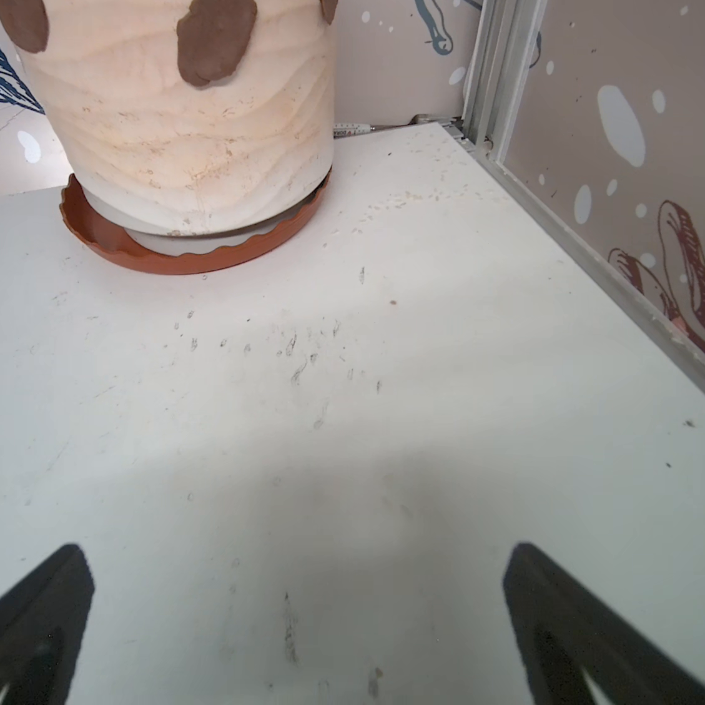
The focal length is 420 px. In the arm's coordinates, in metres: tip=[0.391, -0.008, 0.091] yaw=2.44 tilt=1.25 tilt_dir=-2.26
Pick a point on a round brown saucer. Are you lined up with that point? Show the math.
Round brown saucer: at (187, 266)
Going straight down, the gripper lands at: (306, 646)
Gap right in the image ≈ -0.080 m
Gap up in the image ≈ 0.200 m
Image right, in the arm's axes = (cos(yaw), sin(yaw)) = (cos(2.44), sin(2.44)) = (-0.764, 0.645)
Image up, in the arm's axes = (-sin(yaw), cos(yaw)) = (-0.645, -0.764)
Move = gap right · image right + gap up · image up = -0.080 · (-0.764, 0.645) + 0.200 · (-0.645, -0.764) = (-0.068, -0.204) m
Target = tip + move = (0.391, -0.008) + (-0.068, -0.204) = (0.323, -0.212) m
Distance to move = √((-0.068)² + (-0.204)²) = 0.215 m
Lined up (within 0.02 m)? 0.215 ≥ 0.02, so no
